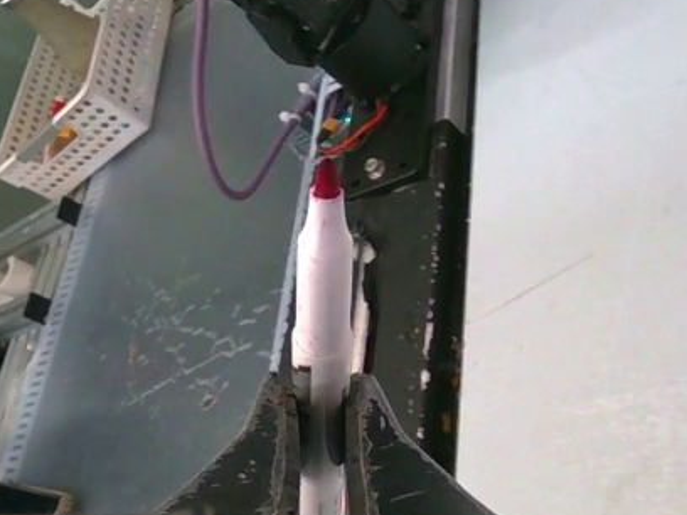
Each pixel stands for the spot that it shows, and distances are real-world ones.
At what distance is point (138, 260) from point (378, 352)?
33.8 cm

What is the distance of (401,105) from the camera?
1.640 feet

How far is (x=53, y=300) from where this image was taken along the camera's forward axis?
2.551 ft

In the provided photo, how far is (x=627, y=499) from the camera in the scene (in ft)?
0.971

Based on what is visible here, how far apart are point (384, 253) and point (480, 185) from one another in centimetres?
7.2

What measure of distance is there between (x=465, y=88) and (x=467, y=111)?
0.018m

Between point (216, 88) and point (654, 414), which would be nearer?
point (654, 414)

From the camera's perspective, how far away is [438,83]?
19.23 inches

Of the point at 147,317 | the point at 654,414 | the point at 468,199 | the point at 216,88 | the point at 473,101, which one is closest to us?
the point at 654,414

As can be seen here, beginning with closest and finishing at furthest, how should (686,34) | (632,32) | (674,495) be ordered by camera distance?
(674,495), (686,34), (632,32)

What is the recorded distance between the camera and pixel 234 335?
1.717 ft

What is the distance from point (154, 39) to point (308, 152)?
0.394 meters

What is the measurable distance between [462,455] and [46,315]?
22.05 inches

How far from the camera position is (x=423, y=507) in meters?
0.079

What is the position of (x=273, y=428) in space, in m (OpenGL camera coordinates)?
(-0.011, -0.026, -0.108)

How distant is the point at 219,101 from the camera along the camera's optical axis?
713mm

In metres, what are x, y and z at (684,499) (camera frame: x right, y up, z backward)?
(0.134, -0.095, -0.282)

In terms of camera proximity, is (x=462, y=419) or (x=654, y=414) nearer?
(x=654, y=414)

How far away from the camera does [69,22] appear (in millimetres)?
799

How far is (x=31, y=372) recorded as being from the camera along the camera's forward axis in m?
0.738

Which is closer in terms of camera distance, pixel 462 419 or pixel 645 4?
pixel 462 419

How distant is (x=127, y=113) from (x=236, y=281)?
1.036 feet

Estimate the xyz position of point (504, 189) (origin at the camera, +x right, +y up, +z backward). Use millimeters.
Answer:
(91, 38, -419)
